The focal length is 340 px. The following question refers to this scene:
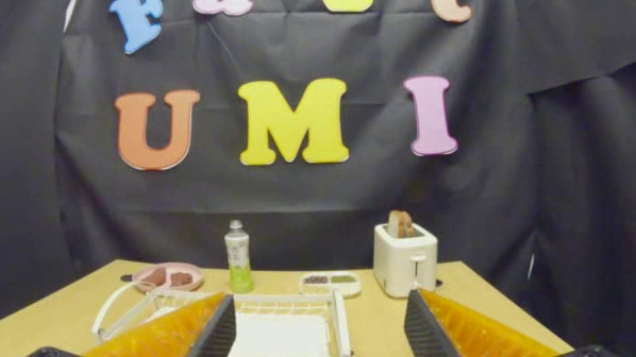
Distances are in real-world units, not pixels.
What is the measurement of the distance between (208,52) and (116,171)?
0.571 meters

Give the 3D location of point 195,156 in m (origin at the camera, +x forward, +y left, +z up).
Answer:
(1.076, 0.404, 0.079)

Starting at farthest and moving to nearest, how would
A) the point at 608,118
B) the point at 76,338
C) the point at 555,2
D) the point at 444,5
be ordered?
1. the point at 444,5
2. the point at 555,2
3. the point at 608,118
4. the point at 76,338

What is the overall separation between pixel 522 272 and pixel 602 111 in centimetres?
75.8

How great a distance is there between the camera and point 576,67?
31.33 inches

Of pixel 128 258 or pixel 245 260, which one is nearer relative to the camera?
pixel 245 260

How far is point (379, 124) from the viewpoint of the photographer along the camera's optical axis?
3.637ft

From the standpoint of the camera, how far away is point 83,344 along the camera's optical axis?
0.447 meters

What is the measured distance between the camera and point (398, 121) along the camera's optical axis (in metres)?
1.108

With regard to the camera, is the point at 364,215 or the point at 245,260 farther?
the point at 364,215

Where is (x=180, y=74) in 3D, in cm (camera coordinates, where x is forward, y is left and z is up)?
(105.8, 47.4, 40.2)

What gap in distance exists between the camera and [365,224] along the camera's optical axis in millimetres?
1115

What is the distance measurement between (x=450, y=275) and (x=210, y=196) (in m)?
0.794

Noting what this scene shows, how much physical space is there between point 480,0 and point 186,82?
1193 mm

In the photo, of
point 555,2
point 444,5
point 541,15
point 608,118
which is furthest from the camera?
point 444,5

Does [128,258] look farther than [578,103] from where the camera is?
Yes

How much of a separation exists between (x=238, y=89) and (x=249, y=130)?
16.1 cm

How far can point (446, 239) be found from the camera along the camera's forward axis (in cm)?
113.4

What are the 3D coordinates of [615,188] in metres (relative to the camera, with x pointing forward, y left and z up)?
(0.679, -0.823, -0.044)

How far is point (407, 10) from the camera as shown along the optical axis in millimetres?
1094

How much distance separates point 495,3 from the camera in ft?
3.571

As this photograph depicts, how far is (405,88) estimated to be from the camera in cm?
110.6

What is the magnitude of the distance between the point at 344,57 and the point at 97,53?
937 mm
